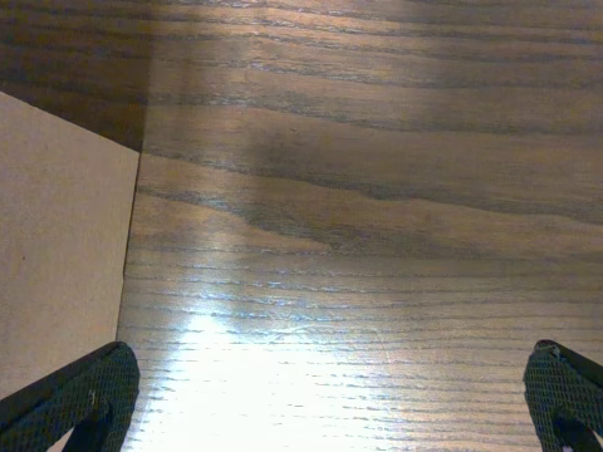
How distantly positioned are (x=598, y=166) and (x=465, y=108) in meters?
0.06

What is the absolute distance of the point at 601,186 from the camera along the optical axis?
146 mm

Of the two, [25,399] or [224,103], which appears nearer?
[25,399]

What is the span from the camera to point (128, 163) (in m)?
0.15

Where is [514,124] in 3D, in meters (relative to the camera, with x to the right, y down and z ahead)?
(0.080, -0.038, 0.148)

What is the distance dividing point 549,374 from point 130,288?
136 mm

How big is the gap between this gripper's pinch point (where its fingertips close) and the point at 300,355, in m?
0.06

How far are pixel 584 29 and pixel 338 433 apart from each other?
179 millimetres

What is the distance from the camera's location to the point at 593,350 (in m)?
0.14

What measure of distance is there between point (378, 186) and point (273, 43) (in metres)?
0.07

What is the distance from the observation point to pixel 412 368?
148 millimetres

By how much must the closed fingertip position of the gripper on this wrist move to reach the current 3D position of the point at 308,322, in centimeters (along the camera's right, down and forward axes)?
(-0.3, 0.1, 5.6)

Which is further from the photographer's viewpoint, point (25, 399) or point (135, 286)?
point (135, 286)

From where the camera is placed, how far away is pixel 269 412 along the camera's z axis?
0.493ft

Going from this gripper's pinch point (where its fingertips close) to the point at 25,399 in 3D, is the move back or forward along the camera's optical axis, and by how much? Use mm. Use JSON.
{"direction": "back", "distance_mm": 23}

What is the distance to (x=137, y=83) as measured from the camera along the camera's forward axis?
156 millimetres

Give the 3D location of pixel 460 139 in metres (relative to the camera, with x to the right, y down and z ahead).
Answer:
(0.060, -0.032, 0.149)

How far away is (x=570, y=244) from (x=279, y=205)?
0.11 m

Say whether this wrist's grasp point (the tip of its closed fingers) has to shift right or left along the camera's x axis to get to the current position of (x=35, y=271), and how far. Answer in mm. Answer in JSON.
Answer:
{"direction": "left", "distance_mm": 71}

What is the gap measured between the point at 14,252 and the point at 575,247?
175 millimetres

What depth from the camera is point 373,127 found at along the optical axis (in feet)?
0.50

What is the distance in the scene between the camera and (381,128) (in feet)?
0.49

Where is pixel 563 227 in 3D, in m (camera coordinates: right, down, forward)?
(0.098, 0.001, 0.146)

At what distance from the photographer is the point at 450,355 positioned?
0.15 metres
